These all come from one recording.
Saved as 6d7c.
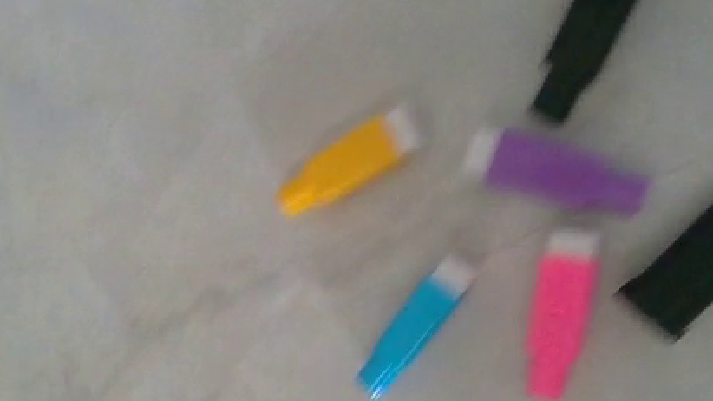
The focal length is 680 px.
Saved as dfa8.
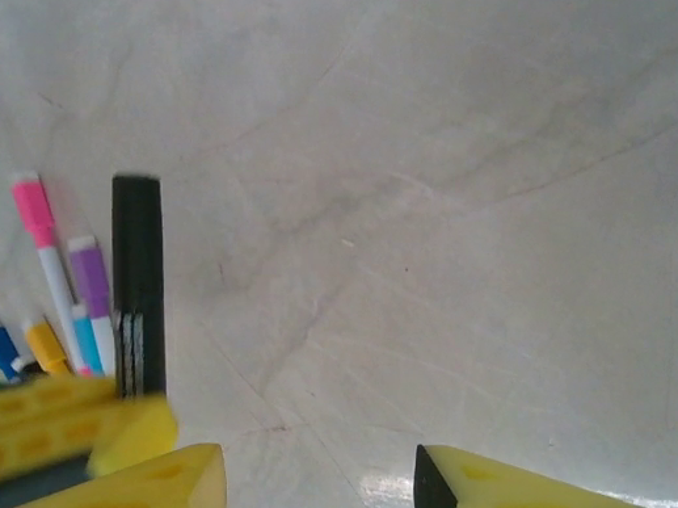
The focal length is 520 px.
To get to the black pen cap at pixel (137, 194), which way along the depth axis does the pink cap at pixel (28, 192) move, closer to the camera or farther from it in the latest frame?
Closer.
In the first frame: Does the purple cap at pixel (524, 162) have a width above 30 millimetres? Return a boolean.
False
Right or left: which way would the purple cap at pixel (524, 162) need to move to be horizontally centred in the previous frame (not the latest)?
Left.
